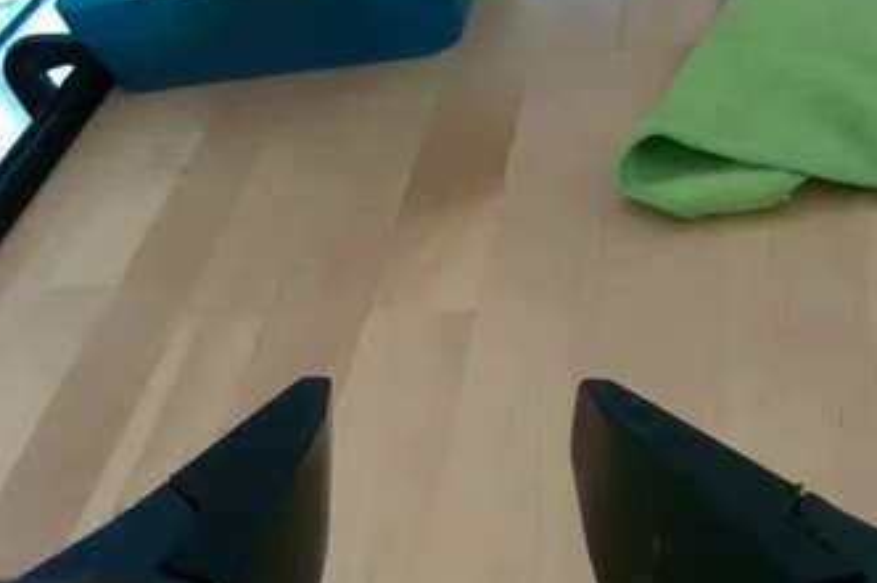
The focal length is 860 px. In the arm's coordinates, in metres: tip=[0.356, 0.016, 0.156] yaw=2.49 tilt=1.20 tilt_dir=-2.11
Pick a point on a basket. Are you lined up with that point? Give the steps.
Basket: at (302, 17)
Spot straight below the gripper: below the picture
Error right in the picture ~ -0.089 m
Error up in the picture ~ 0.386 m
Picture right, in the arm's axes = (cos(yaw), sin(yaw)) = (cos(2.49), sin(2.49)) = (-0.795, 0.606)
Picture up, in the arm's axes = (-sin(yaw), cos(yaw)) = (-0.606, -0.795)
Move = error right * picture right + error up * picture up = -0.089 * (-0.795, 0.606) + 0.386 * (-0.606, -0.795) = (-0.163, -0.361) m
Goal = tip + move = (0.356, 0.016) + (-0.163, -0.361) = (0.193, -0.345) m
Length of the move = sqrt((-0.163)**2 + (-0.361)**2) = 0.396 m
Lined up (within 0.02 m)? 0.396 >= 0.02, so no
